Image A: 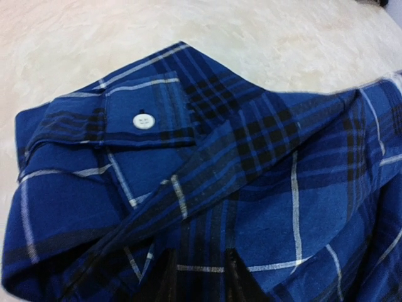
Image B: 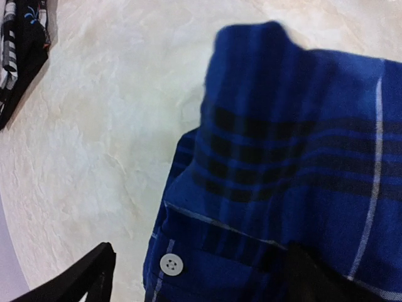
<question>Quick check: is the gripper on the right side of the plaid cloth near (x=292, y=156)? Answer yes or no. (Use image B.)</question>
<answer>no</answer>
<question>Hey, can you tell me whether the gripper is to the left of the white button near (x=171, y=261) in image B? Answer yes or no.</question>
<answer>no</answer>
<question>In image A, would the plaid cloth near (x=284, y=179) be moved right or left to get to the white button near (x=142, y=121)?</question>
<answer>left</answer>
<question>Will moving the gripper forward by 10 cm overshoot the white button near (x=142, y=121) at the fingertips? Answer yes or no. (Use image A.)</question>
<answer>yes</answer>
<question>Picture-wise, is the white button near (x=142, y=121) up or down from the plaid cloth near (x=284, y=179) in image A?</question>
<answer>up</answer>
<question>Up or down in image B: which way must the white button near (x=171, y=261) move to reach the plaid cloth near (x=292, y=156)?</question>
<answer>up</answer>
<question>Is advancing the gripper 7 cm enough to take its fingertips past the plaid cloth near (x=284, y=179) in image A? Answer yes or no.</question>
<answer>yes</answer>
